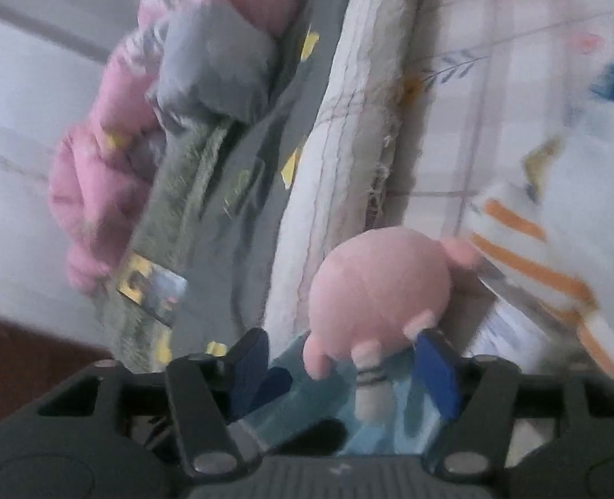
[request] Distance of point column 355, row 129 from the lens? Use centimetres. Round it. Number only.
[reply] 38
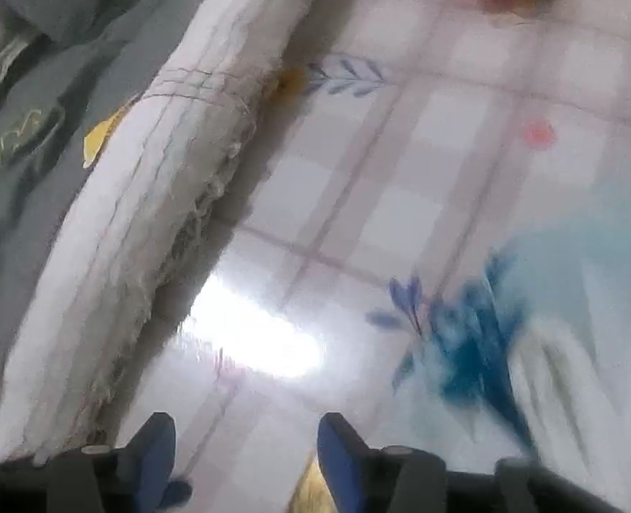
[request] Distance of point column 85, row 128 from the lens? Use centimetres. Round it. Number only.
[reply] 45
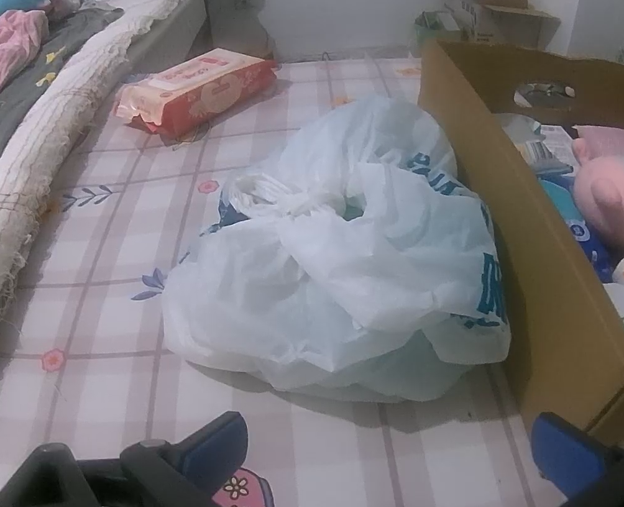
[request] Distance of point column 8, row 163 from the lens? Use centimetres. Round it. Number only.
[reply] 41
